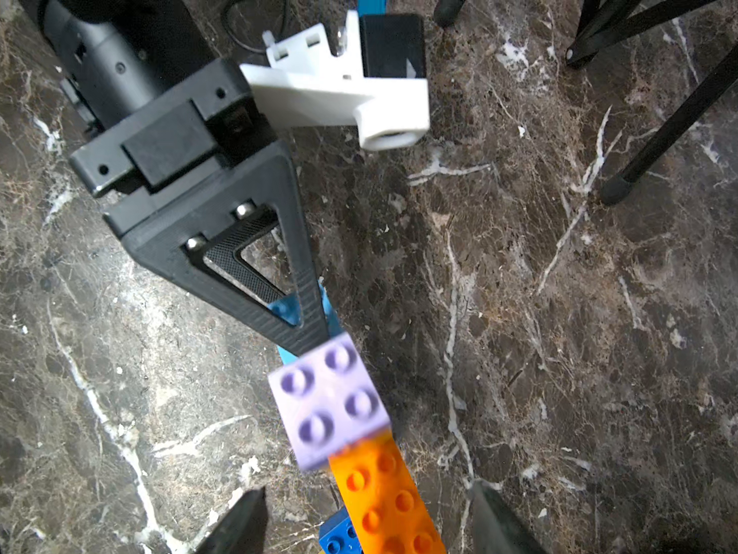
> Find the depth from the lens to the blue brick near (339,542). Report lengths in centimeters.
about 23.5 cm
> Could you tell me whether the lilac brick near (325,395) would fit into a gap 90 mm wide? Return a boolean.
true
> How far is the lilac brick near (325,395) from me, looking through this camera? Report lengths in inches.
about 5.6 in
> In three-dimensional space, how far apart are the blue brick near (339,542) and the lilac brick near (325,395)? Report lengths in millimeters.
about 149 mm
